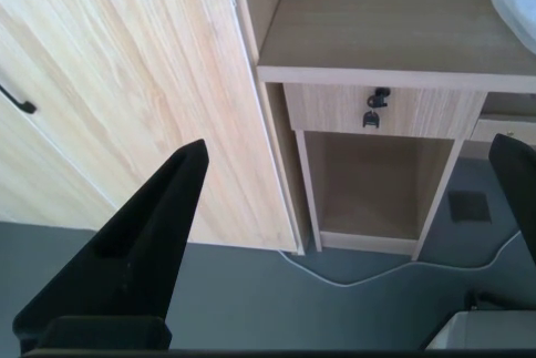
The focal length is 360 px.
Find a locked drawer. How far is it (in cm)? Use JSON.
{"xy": [398, 112], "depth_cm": 56.6}
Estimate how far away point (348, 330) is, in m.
0.943
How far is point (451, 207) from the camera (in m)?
1.149
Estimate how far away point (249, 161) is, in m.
0.665
